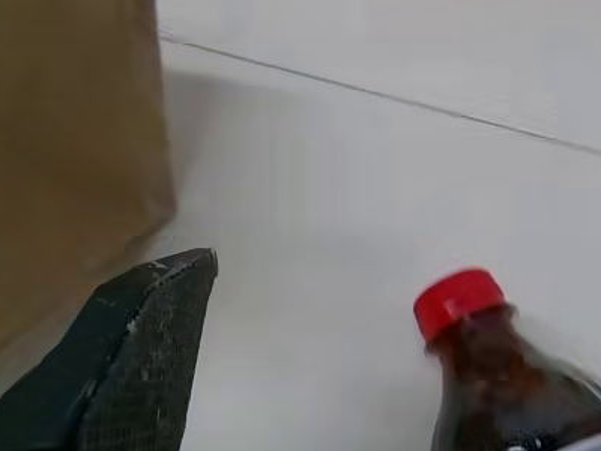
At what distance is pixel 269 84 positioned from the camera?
280 millimetres

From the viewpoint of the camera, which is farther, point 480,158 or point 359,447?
point 480,158

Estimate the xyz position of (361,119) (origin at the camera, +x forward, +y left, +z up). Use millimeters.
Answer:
(266, -28, 48)

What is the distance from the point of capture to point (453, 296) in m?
0.183

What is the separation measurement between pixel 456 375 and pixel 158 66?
0.136 metres

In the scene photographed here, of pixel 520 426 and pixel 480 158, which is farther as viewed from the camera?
pixel 480 158

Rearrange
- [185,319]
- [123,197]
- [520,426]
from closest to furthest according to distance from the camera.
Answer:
[185,319] → [520,426] → [123,197]

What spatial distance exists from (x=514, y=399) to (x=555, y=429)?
0.013 metres

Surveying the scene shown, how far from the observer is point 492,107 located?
26.7 centimetres

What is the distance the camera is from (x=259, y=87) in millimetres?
280

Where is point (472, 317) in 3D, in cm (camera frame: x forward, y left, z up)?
(17.8, -5.3, -2.8)

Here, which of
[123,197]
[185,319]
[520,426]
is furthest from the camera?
[123,197]

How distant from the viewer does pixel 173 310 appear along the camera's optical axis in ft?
0.278

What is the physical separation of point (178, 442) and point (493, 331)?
0.117 m

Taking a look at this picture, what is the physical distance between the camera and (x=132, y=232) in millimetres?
221

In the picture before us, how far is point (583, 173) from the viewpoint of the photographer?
24.3cm

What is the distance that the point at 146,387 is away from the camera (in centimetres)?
7.4

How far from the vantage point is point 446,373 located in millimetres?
176

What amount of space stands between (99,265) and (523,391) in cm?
14.5

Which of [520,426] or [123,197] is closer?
[520,426]

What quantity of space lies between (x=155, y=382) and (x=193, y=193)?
0.173 metres

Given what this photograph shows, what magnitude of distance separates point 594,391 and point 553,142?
0.444 feet

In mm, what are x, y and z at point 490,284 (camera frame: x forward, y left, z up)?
(183, -60, -19)
